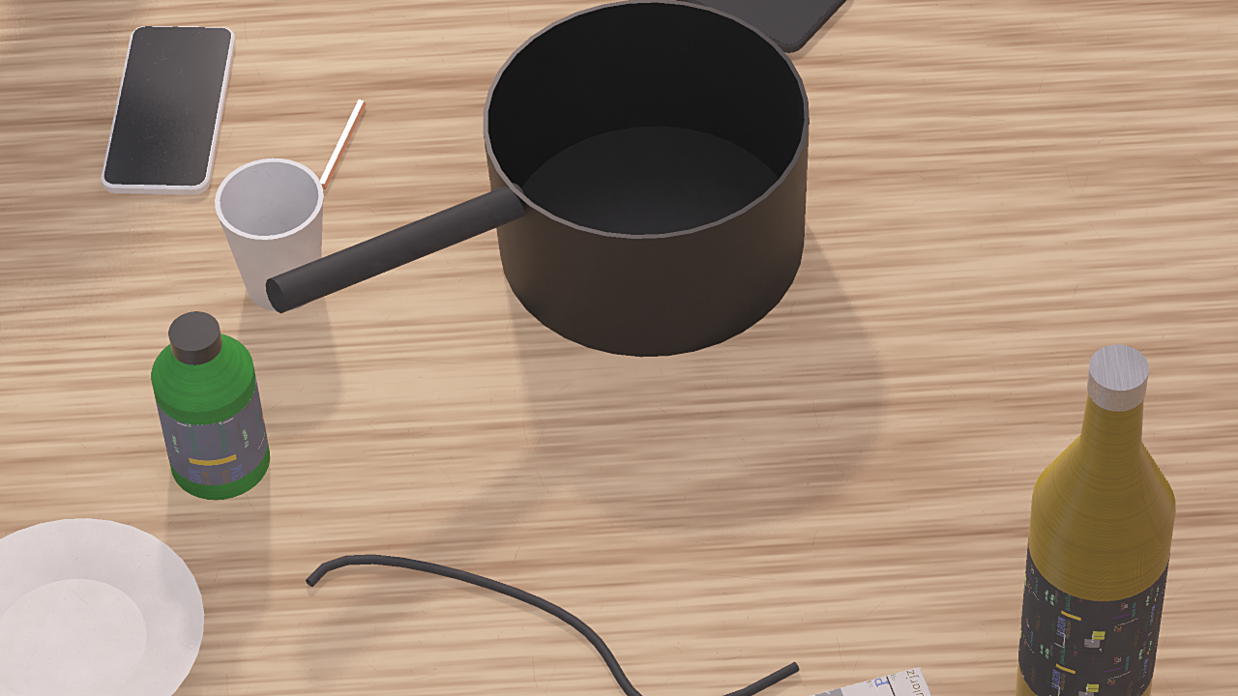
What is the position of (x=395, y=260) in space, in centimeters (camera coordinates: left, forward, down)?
(13.2, 210.4, -5.2)

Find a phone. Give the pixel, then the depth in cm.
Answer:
(168,110), 234.6 cm

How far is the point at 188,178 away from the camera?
2.308m

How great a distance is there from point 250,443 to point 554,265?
0.702 feet

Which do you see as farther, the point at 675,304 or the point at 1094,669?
the point at 675,304

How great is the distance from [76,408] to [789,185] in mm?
460

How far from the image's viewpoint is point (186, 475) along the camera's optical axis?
214.0 cm

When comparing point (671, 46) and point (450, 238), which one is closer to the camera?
point (450, 238)

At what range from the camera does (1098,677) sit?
6.407 ft

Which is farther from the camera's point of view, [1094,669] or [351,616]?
[351,616]

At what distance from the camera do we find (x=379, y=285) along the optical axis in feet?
7.396

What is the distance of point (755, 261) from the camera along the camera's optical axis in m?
2.174

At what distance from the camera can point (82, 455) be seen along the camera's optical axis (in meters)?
2.177

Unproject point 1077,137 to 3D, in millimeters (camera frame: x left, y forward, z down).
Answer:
(-297, 2311, -136)

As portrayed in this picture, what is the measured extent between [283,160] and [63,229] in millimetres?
173

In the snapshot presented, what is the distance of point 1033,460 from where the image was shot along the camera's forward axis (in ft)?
7.044

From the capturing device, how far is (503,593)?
209.6 centimetres

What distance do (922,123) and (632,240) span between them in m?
0.291
